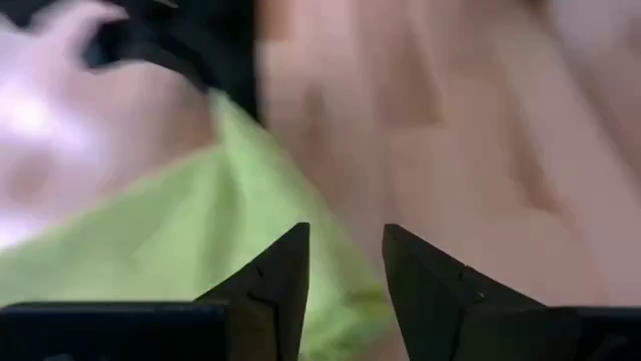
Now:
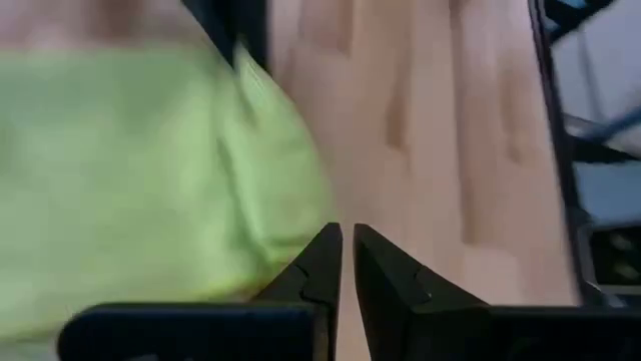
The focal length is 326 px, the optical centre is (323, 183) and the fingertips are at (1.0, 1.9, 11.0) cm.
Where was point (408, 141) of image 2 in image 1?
[559, 203]
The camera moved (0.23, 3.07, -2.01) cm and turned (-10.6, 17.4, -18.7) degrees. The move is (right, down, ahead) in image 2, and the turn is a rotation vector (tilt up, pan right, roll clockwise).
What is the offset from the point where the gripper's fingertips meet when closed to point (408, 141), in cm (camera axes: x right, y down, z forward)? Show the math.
Match in image 1: (559, 203)
Lens distortion: small
With the camera's turn undone = (559, 203) rotated by (10.6, -17.4, 18.7) degrees = (425, 193)
Parallax in y = 193 - 141 = 52 px
Pixels from centre = 193 - 183 = 10 px
Depth = (focal length × move down - pixels from centre × move ahead) / parallax = (326 × 3.07 - 10 × (-2.01)) / 52 = (1000.82 - (-20.1)) / 52 = 1020.92 / 52 = 19.6 cm
Right of the camera = (x - centre x) × depth / focal length = (408 - 323) × 19.6 / 326 = 5.1 cm
Down from the camera = (y - centre y) × depth / focal length = (141 - 183) × 19.6 / 326 = -2.5 cm
From the fingertips = (right, down, depth) - fingertips = (5.1, -2.5, 19.6) - (1.0, 1.9, 11.0) = (4.1, -4.4, 8.6) cm
Between the fingers? no
